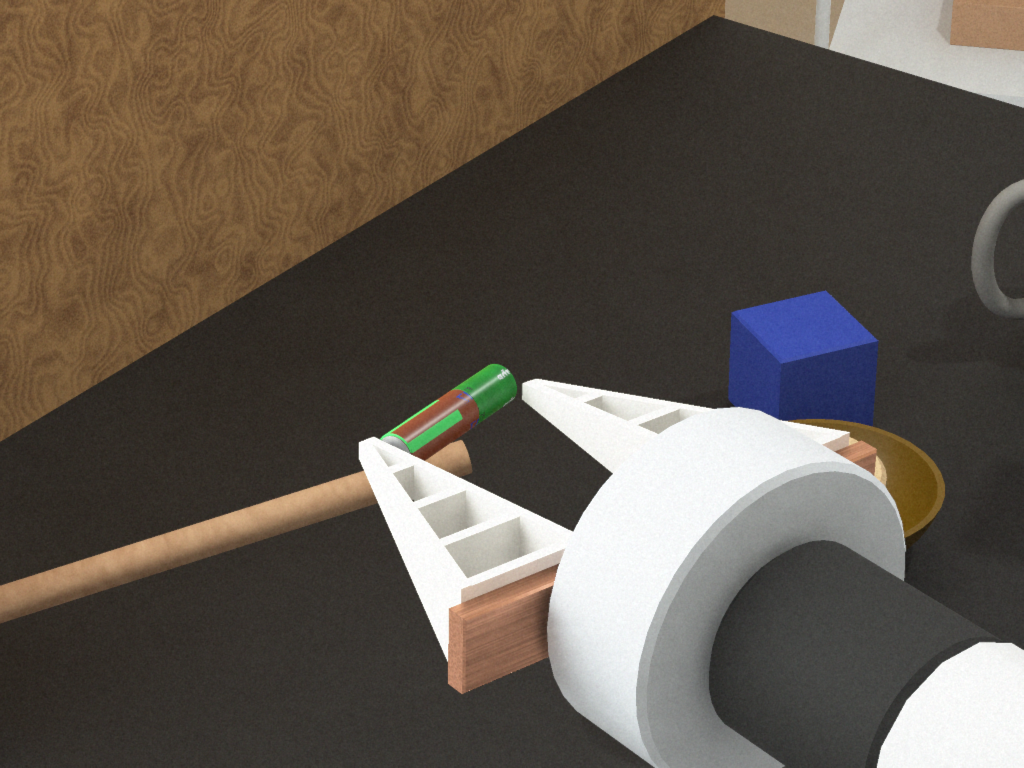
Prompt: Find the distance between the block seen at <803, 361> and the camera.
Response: 1.30 m

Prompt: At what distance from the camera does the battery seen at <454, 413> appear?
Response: 0.71 m

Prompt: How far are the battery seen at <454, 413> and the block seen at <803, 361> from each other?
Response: 0.61 m

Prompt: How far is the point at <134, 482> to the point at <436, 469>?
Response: 0.64 m

